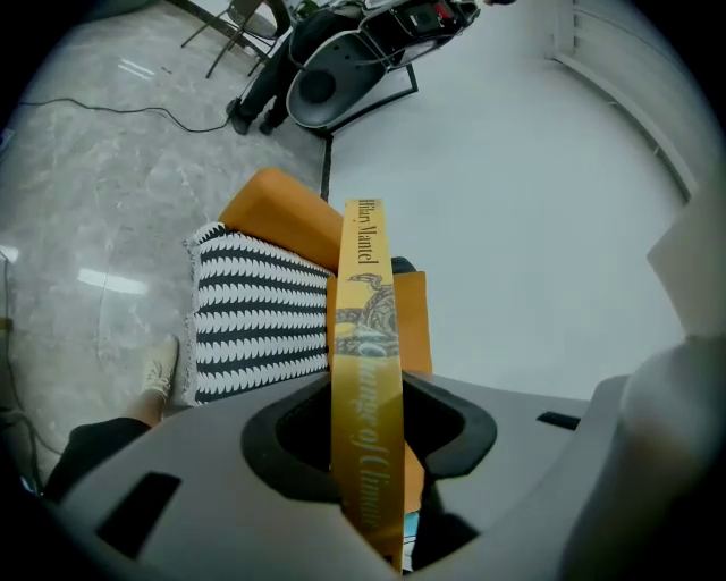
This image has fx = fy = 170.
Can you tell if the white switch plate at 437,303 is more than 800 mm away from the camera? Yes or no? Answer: I can't find the white switch plate in this picture.
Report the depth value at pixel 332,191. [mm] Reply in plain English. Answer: Relative to the camera, pixel 332,191 sits at a depth of 1110 mm.
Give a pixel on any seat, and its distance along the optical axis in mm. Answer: 255,319, 340 mm
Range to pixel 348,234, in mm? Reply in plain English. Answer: The camera is separated from pixel 348,234 by 125 mm.
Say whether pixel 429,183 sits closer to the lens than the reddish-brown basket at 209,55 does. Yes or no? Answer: I can't see the reddish-brown basket here.
